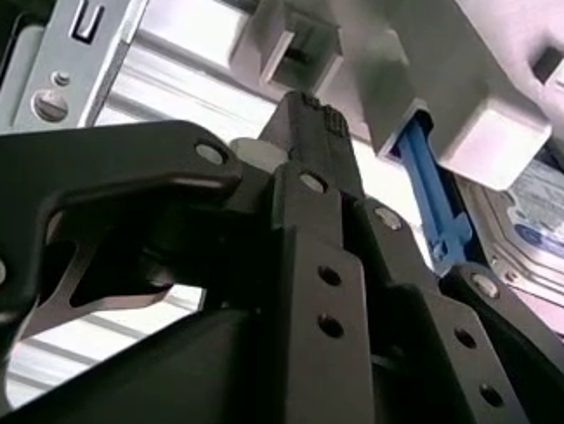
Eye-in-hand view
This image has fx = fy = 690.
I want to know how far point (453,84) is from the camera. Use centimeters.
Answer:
Roughly 24.1 cm from the viewpoint.
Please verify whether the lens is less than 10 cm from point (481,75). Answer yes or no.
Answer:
no
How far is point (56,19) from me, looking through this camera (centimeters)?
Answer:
Somewhere near 16.5 cm.
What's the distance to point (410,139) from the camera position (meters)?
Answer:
Maybe 0.326 m.
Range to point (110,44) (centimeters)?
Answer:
That's 16.9 cm.
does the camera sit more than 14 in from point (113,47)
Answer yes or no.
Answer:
no
